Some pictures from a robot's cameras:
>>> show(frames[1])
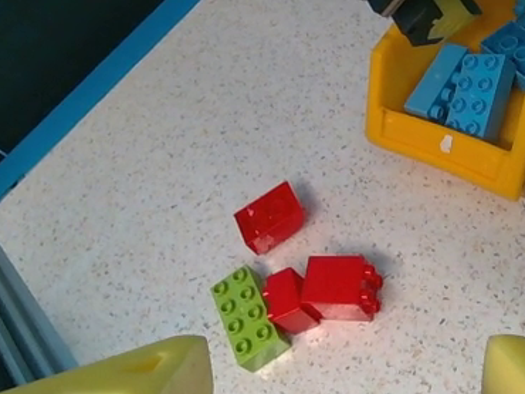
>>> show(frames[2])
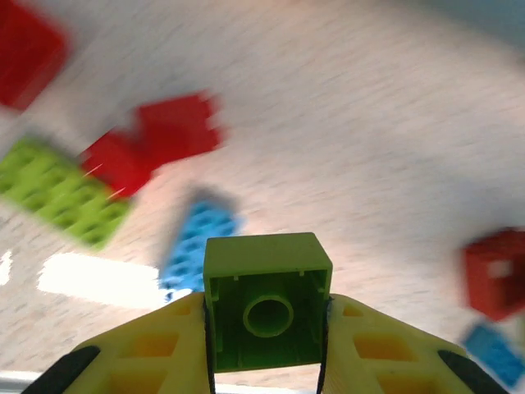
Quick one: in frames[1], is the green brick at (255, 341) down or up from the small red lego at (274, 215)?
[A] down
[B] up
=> A
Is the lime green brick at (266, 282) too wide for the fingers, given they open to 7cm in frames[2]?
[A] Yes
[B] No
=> B
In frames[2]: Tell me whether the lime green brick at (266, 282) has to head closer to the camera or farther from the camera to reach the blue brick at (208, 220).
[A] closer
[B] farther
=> B
